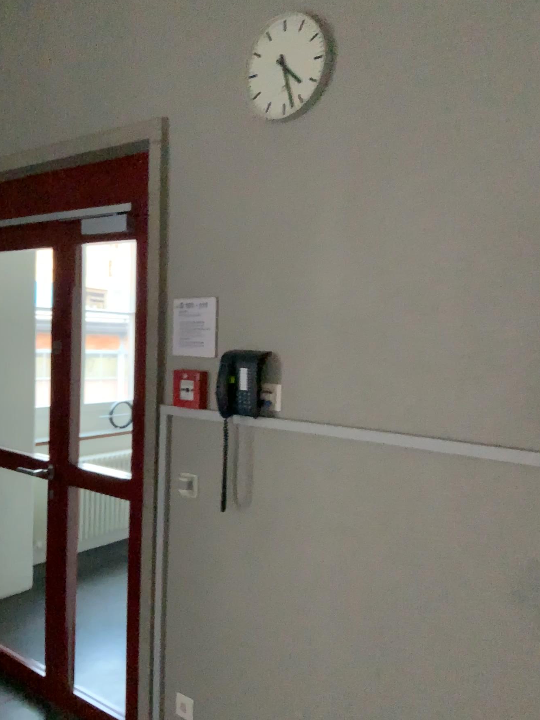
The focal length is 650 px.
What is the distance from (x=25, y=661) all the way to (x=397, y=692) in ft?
6.72

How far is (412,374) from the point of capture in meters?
1.81

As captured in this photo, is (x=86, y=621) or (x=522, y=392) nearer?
(x=522, y=392)

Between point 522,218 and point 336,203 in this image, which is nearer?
point 522,218

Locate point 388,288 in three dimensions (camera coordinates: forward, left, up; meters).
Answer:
(1.85, -0.34, 0.20)

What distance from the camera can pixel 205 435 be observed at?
2.30 meters

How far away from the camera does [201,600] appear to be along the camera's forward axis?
2.33 metres

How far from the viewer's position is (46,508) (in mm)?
2947

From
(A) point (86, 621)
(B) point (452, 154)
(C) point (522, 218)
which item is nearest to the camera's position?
(C) point (522, 218)

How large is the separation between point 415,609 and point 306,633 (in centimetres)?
41

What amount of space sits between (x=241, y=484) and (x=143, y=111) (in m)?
1.43

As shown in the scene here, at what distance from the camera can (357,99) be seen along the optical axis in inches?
74.6

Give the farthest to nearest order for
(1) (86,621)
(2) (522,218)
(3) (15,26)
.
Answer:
(1) (86,621) > (3) (15,26) > (2) (522,218)

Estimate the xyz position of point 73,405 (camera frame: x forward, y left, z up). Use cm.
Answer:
(293, 88, -20)

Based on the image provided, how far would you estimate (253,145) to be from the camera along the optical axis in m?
2.14

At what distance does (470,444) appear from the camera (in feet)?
5.60

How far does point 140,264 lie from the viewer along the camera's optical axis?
96.7 inches

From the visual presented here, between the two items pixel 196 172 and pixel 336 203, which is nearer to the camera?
pixel 336 203

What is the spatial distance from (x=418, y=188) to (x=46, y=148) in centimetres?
182

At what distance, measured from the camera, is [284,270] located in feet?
6.80

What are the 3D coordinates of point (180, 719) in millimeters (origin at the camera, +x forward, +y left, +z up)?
(2402, 328, -1319)

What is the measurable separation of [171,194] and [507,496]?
1537mm

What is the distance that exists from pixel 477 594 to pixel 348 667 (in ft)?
1.63
